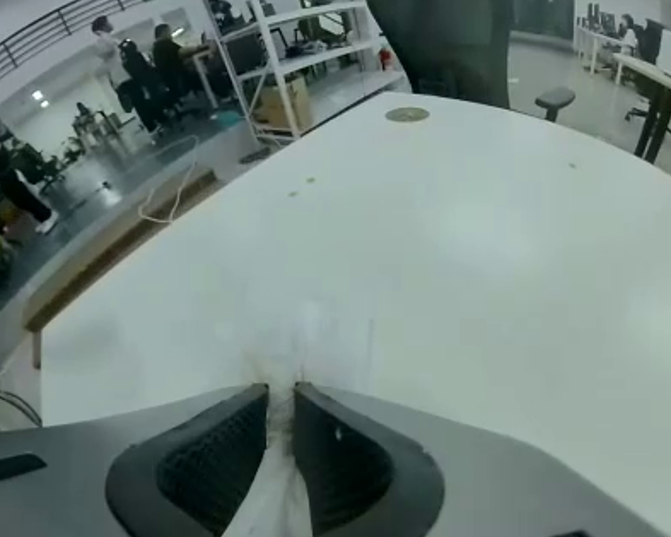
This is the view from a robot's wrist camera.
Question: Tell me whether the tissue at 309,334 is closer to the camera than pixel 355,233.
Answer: Yes

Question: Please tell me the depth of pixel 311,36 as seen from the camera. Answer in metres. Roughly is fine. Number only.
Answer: 2.25

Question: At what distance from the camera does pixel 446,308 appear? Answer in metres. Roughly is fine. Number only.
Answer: 0.15

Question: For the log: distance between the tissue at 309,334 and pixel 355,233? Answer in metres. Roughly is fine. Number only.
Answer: 0.08

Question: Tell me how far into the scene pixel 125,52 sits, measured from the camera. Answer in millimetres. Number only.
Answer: 1737

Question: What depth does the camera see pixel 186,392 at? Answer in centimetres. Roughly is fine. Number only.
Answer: 13

